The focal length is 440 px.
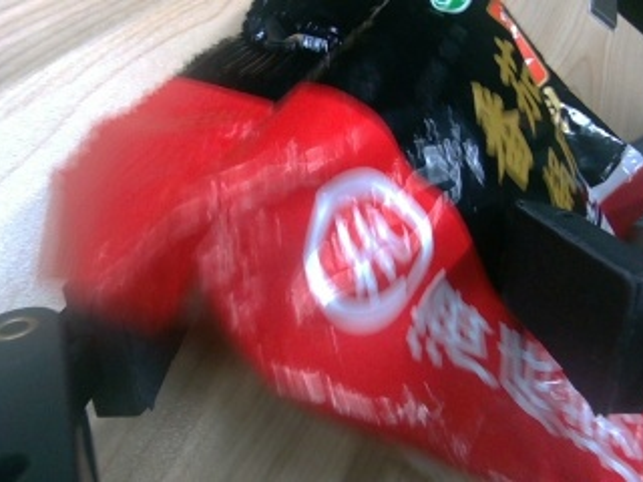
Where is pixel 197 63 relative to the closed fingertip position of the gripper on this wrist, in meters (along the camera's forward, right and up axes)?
(0.021, -0.049, 0.061)

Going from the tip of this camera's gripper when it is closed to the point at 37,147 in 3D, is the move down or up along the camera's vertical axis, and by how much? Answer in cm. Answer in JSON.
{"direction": "up", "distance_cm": 2.9}

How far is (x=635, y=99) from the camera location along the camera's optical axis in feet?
0.86

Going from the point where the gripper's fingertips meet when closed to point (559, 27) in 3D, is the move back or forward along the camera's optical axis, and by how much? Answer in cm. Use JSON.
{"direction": "forward", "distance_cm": 14.8}

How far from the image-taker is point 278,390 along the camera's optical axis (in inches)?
3.92

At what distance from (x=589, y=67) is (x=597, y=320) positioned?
0.785 ft

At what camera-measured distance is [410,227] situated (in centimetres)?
8.6

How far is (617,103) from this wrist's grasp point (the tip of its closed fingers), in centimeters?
22.7

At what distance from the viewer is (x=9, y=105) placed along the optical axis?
4.09 inches

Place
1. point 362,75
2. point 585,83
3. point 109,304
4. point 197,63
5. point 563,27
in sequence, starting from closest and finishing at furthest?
1. point 109,304
2. point 362,75
3. point 197,63
4. point 585,83
5. point 563,27

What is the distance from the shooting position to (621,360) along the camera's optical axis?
2.83 inches

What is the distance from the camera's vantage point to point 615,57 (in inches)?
10.94

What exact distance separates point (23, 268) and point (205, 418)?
1.95 inches

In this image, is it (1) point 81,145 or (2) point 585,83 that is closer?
(1) point 81,145

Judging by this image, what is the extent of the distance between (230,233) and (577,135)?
0.13 m

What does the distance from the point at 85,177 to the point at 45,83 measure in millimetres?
37

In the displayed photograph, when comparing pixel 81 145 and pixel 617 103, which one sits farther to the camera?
pixel 617 103

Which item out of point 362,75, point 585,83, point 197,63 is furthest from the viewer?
point 585,83

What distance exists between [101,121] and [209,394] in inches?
2.93

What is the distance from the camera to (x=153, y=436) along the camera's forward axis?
0.09 m

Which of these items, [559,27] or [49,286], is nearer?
[49,286]

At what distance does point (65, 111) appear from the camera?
109 mm

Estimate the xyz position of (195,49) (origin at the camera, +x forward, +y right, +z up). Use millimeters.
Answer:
(136, -39, 60)

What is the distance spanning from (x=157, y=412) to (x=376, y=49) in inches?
3.53

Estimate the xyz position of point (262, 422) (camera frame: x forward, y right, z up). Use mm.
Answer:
(96, -13, -40)

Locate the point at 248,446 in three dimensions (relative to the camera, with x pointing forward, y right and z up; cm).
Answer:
(9.3, -1.6, -4.4)

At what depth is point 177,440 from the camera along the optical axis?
0.09m
